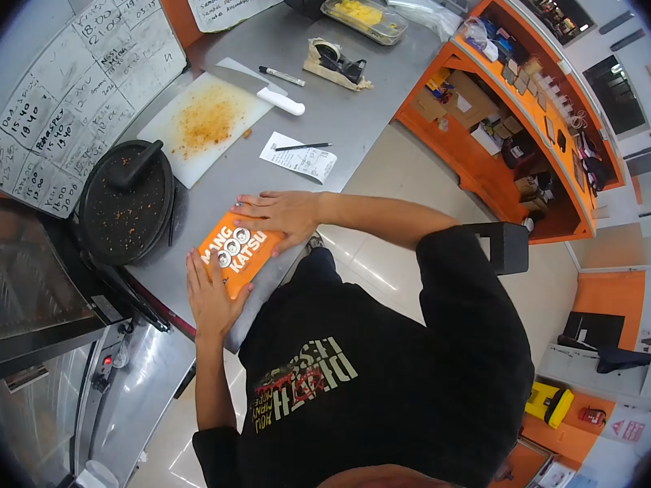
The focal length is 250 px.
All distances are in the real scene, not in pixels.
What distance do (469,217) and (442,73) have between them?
3.220 feet

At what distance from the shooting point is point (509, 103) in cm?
81.3

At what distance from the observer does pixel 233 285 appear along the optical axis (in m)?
0.45

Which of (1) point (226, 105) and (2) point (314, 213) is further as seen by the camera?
(1) point (226, 105)

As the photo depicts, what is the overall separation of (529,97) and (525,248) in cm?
87.0

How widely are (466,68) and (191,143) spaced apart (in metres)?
1.20

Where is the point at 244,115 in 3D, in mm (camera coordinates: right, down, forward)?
(-201, -316, 537)

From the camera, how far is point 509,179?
5.192 feet

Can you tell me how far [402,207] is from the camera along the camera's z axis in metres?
0.38

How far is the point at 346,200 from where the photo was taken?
1.346 ft

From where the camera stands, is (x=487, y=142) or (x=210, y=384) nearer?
(x=210, y=384)

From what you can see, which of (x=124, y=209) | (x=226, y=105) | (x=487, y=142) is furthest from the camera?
(x=487, y=142)

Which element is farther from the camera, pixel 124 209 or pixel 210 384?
pixel 124 209

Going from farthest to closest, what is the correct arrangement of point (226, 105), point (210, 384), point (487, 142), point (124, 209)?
1. point (487, 142)
2. point (226, 105)
3. point (124, 209)
4. point (210, 384)

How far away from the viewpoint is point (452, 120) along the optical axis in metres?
1.46

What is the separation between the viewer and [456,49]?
0.79 m

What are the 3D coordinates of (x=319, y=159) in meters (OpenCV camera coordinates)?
(-0.015, -0.196, 0.561)

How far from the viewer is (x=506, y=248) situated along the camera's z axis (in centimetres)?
109.8

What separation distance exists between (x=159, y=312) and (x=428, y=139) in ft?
5.60

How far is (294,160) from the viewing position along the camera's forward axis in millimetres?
556

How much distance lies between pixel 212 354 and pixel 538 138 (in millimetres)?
1525

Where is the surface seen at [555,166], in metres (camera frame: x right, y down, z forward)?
(1.239, -0.416, 0.862)

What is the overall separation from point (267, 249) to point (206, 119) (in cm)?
37.2
